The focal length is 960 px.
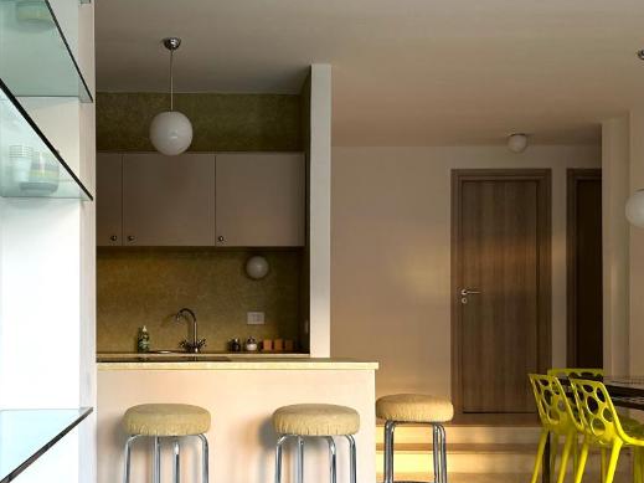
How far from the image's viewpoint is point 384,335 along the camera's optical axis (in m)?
9.38

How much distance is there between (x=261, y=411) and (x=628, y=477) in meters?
4.01

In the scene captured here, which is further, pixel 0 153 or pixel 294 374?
pixel 294 374

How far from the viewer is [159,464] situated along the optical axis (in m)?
4.35

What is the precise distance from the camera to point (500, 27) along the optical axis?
5709 millimetres

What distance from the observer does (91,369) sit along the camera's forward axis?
13.7 ft

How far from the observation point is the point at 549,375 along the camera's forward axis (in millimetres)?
6407

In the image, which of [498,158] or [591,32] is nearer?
[591,32]

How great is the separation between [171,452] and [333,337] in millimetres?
4837

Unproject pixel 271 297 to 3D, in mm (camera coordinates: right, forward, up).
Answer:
(-385, 7225, -422)

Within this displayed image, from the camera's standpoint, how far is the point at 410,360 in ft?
30.8

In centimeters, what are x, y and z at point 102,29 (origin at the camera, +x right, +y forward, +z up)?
(-126, 549, 121)

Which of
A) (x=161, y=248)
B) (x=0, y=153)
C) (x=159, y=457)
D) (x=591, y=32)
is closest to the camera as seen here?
(x=0, y=153)

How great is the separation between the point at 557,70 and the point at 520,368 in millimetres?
3672

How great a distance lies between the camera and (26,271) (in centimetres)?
363

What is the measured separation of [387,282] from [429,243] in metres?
0.56

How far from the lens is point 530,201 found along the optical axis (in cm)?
964

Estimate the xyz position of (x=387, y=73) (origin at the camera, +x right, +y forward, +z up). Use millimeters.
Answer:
(435, 6733, 1131)

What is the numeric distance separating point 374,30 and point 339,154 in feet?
12.6

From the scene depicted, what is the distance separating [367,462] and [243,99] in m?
3.37

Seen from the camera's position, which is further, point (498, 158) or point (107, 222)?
point (498, 158)

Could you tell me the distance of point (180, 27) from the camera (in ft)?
18.2

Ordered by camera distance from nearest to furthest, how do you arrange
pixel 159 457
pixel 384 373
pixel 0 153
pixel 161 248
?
pixel 0 153 → pixel 159 457 → pixel 161 248 → pixel 384 373
